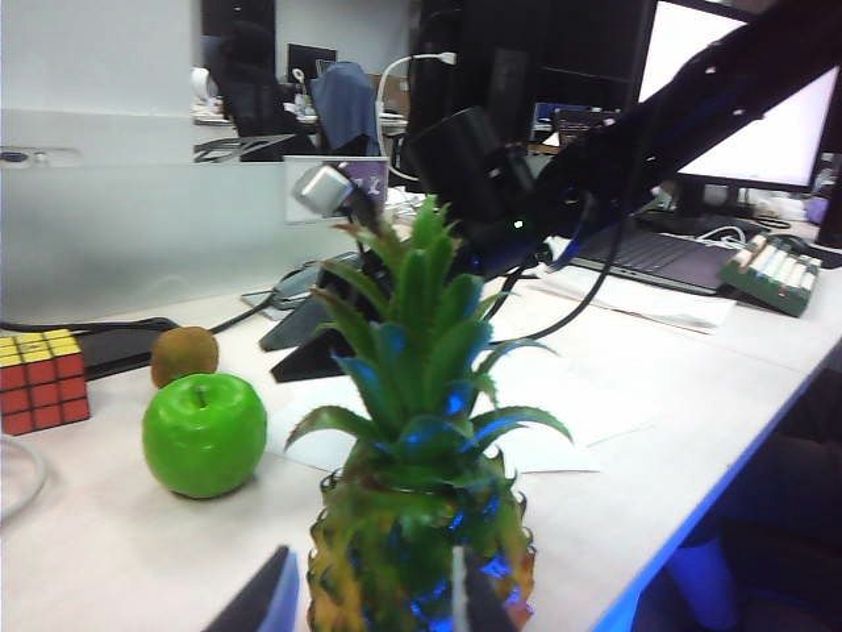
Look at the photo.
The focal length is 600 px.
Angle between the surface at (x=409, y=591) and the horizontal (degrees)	68
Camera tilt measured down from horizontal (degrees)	22
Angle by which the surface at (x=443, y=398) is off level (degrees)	90
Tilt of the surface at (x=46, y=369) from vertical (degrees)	4
